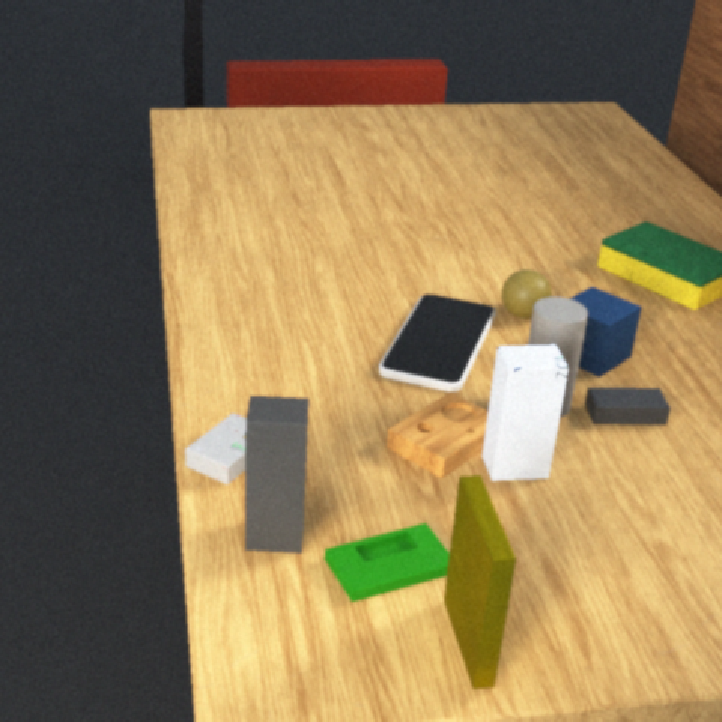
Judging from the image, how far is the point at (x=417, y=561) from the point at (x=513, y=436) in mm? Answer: 124 millimeters
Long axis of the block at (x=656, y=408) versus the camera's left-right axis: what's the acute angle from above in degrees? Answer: 4 degrees
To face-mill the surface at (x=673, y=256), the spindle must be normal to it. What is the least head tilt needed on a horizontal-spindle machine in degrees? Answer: 90 degrees
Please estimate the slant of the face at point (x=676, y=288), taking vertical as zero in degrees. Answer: 1 degree
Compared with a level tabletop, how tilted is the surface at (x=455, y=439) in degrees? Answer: 1 degree
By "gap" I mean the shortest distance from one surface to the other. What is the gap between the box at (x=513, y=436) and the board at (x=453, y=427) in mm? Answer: 4 millimeters
